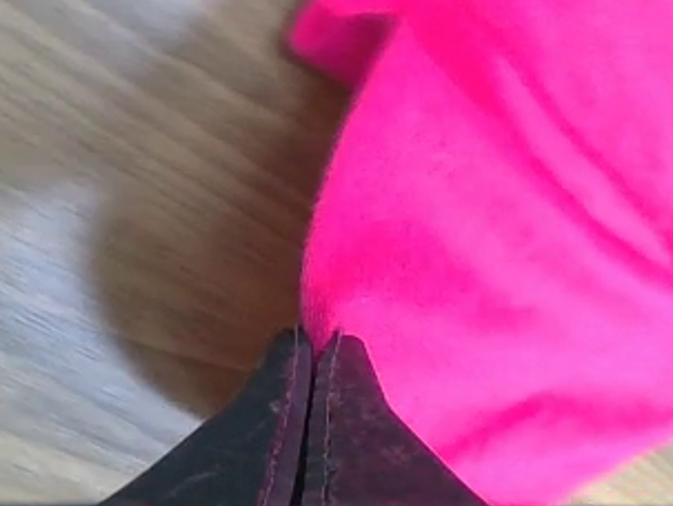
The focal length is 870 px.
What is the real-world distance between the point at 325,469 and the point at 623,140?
177 millimetres

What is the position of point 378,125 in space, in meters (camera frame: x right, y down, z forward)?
(0.010, -0.029, 0.200)

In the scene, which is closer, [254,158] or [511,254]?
[254,158]

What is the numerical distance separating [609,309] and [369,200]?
9.1 centimetres

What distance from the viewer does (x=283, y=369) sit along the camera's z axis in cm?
12.1

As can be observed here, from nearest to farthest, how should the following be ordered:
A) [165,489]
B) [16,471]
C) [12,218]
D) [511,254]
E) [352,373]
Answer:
[165,489]
[352,373]
[12,218]
[16,471]
[511,254]

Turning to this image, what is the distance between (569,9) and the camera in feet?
0.698

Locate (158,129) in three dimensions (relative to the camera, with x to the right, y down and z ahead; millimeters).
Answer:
(-37, -26, 181)

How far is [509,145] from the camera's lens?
221 mm

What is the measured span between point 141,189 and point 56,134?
2.1cm

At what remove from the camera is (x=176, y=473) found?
8.7 cm

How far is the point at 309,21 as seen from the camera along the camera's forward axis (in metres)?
0.185

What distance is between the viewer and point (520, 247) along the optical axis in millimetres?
231

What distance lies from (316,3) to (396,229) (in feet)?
0.187

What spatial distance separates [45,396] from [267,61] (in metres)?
0.088

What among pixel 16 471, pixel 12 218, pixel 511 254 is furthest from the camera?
pixel 511 254

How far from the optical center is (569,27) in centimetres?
21.5

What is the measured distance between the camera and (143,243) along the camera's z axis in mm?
190

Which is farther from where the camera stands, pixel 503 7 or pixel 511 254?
pixel 511 254

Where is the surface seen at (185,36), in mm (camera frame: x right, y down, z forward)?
(-30, -44, 176)

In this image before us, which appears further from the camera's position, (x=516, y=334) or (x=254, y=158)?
(x=516, y=334)

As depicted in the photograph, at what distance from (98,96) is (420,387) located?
0.365 ft

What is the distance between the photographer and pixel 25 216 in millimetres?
176
